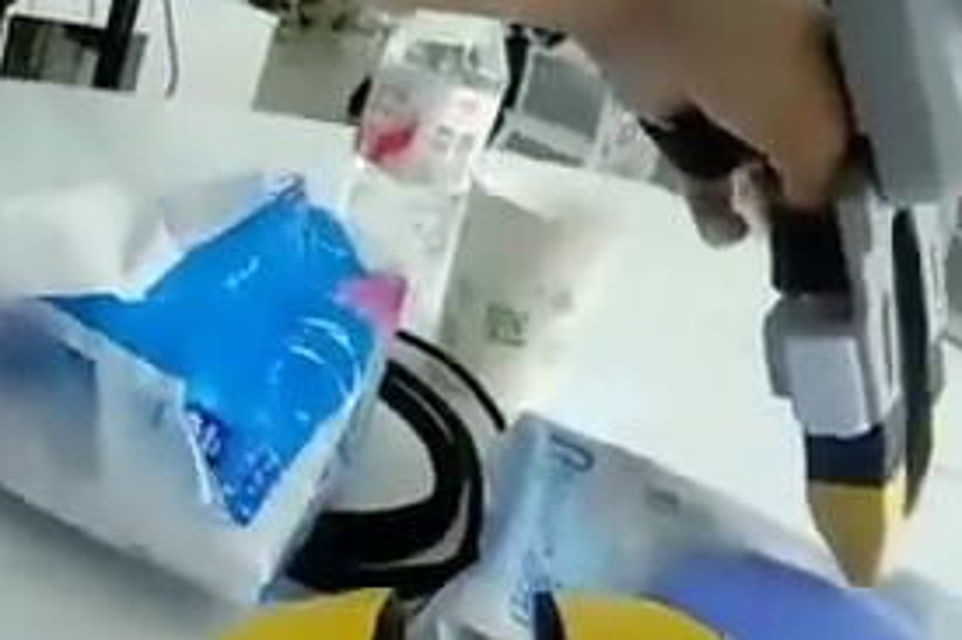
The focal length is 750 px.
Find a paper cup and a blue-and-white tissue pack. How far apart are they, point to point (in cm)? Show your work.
Paper cup: at (533, 253), depth ~ 28.4 cm
Blue-and-white tissue pack: at (173, 382), depth ~ 13.4 cm
Difference in the image plane ~ 8.7 cm
Depth difference = 28.4 - 13.4 = 15.0 cm
Distance = sqrt(difference in the image plane**2 + depth difference**2) = sqrt(8.7**2 + 15.0**2) = 17.3 cm
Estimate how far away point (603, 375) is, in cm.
38.2
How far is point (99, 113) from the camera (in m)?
0.517
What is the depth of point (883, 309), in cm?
17.1
